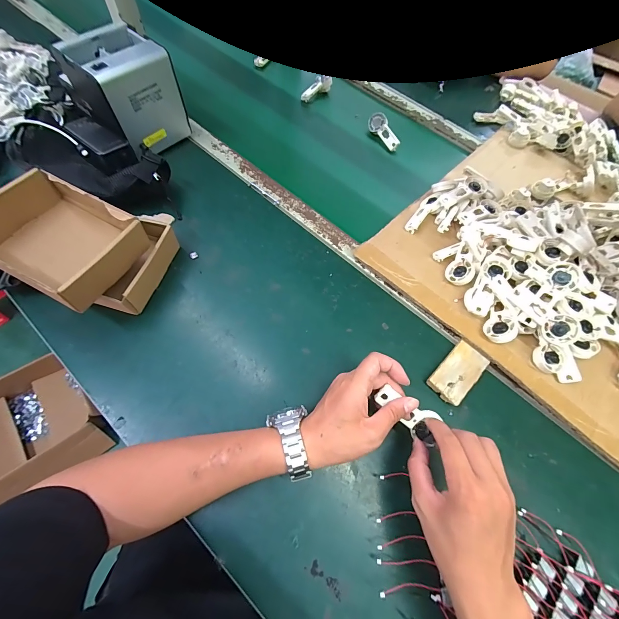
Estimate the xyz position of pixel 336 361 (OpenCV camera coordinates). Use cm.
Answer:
(3.9, 7.5, 43.1)

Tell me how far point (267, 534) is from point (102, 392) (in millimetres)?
266

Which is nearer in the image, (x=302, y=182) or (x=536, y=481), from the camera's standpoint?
(x=536, y=481)

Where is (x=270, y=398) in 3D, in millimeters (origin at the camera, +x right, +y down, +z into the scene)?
(-52, 118, 404)

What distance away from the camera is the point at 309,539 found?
0.340m

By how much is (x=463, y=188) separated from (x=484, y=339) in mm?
265

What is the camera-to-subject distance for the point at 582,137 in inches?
25.00

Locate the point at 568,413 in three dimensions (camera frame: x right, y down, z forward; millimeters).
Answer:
(340, 137, 399)

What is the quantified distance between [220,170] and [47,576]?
1.922 ft

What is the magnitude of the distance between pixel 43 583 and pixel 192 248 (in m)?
0.407

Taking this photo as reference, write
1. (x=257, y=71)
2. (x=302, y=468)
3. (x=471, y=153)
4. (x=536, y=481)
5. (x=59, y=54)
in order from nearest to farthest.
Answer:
(x=302, y=468)
(x=536, y=481)
(x=59, y=54)
(x=471, y=153)
(x=257, y=71)

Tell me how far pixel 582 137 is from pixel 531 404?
60.2 cm

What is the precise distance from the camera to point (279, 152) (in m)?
0.643

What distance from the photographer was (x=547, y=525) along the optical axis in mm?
346

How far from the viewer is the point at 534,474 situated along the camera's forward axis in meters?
0.382

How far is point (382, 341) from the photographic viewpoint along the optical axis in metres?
0.448

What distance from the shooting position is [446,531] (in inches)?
10.47

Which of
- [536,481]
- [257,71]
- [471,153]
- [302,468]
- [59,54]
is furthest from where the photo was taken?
[257,71]

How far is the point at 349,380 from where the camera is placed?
32.4 centimetres

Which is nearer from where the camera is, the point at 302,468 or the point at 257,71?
the point at 302,468

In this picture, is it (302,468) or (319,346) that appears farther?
(319,346)

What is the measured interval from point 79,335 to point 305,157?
0.528m

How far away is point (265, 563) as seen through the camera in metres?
0.327
